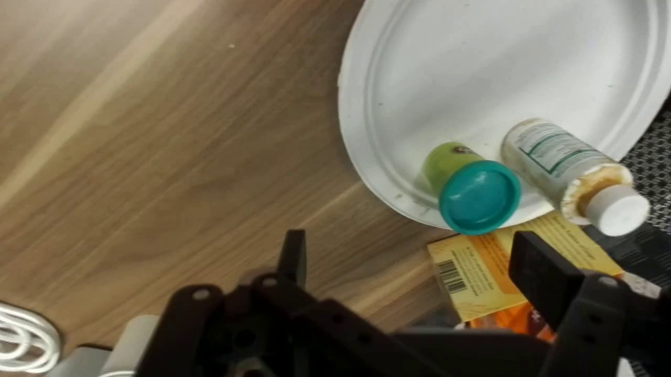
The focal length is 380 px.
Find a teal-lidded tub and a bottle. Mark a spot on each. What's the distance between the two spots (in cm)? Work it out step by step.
Teal-lidded tub: at (474, 190), depth ≈ 23.6 cm
Bottle: at (571, 172), depth ≈ 21.6 cm
Gap across the image ≈ 4.8 cm
Depth gap = 23.6 − 21.6 = 2.0 cm
Distance = √(gap across the image² + depth gap²) = √(4.8² + 2.0²) = 5.2 cm
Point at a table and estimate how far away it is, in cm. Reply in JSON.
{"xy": [183, 157], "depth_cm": 26.3}
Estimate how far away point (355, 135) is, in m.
0.245
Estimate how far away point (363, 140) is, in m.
0.248
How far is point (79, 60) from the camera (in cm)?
22.5
